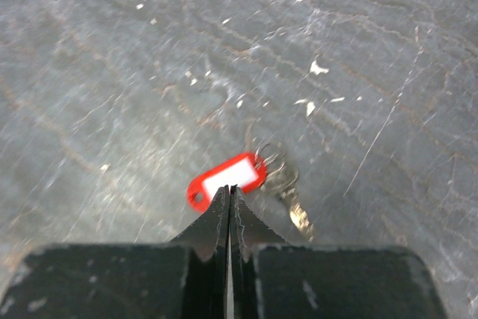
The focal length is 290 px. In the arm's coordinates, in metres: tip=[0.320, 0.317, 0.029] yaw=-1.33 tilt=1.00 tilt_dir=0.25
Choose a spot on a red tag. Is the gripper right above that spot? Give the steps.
Red tag: pixel (237, 172)
Going straight down, the gripper lands at: (230, 192)
Error right in the picture ≈ 0.004 m
Error up in the picture ≈ 0.011 m
Picture right, in the arm's axes = (cos(yaw), sin(yaw)) = (cos(-1.33), sin(-1.33)) = (0.238, -0.971)
Picture up, in the arm's axes = (-sin(yaw), cos(yaw)) = (0.971, 0.238)
Move = error right · picture right + error up · picture up = 0.004 · (0.238, -0.971) + 0.011 · (0.971, 0.238) = (0.012, -0.001) m
Target = tip + move = (0.320, 0.317) + (0.012, -0.001) = (0.332, 0.316) m
Length of the move = √(0.012² + (-0.001)²) = 0.012 m
Lined up (within 0.02 m)? 0.012 < 0.02, so yes
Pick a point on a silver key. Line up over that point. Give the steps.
Silver key: pixel (282, 176)
Going straight down, the gripper lands at: (230, 192)
Error right in the picture ≈ 0.030 m
Error up in the picture ≈ 0.009 m
Picture right, in the arm's axes = (cos(yaw), sin(yaw)) = (cos(-1.33), sin(-1.33)) = (0.238, -0.971)
Picture up, in the arm's axes = (-sin(yaw), cos(yaw)) = (0.971, 0.238)
Move = error right · picture right + error up · picture up = 0.030 · (0.238, -0.971) + 0.009 · (0.971, 0.238) = (0.016, -0.027) m
Target = tip + move = (0.320, 0.317) + (0.016, -0.027) = (0.336, 0.290) m
Length of the move = √(0.016² + (-0.027)²) = 0.031 m
Already lined up (within 0.02 m)? 0.031 ≥ 0.02, so no
